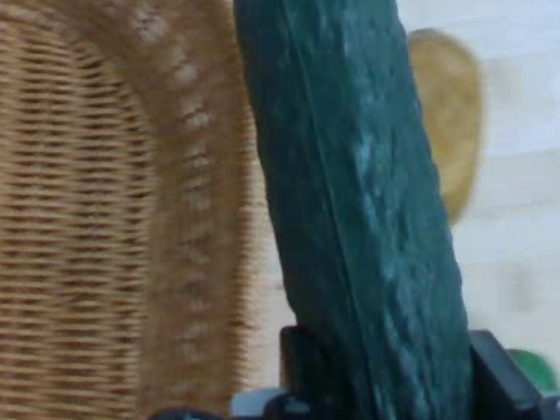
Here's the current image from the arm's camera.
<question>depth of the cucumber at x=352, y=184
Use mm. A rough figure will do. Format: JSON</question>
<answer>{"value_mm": 151}</answer>
